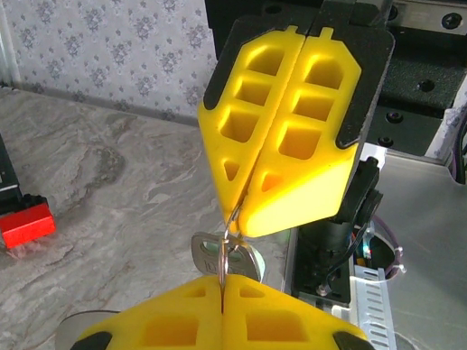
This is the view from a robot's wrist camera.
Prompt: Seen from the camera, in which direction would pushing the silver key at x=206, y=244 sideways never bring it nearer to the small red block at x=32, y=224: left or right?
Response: Right

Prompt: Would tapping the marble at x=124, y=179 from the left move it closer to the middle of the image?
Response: Yes

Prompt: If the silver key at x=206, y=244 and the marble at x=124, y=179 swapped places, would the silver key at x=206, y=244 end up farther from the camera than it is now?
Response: Yes

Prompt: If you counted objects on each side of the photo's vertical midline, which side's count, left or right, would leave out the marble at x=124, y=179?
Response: Right

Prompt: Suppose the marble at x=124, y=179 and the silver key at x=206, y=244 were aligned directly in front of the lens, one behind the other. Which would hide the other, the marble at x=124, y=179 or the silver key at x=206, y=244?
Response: The silver key

